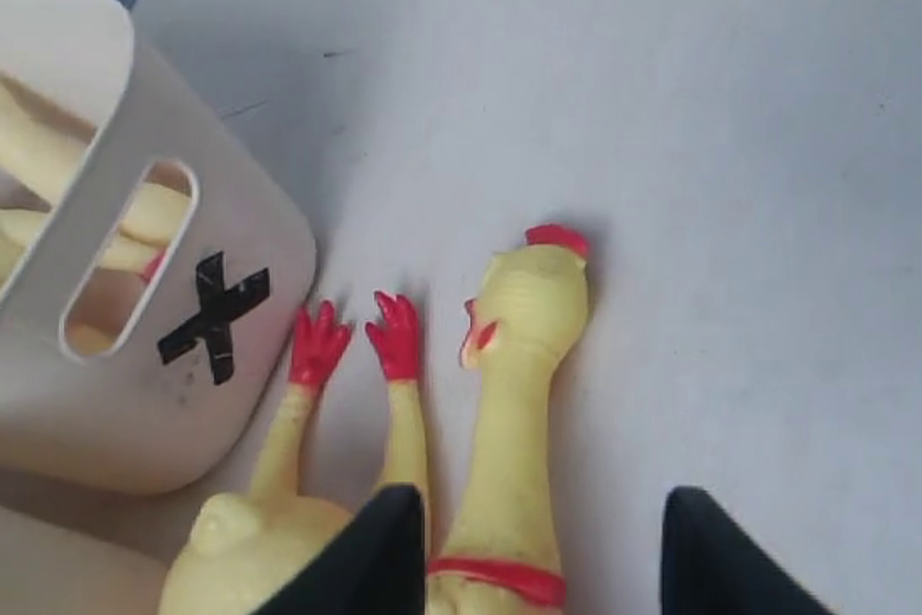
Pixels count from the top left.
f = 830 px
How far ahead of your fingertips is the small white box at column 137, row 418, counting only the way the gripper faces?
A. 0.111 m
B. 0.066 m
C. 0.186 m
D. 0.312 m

C. 0.186 m

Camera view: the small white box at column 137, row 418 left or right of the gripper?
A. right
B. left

B. left

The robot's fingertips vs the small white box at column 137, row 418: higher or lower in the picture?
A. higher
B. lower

B. lower

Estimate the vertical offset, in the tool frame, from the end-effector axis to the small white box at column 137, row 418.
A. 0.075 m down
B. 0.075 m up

A. 0.075 m down

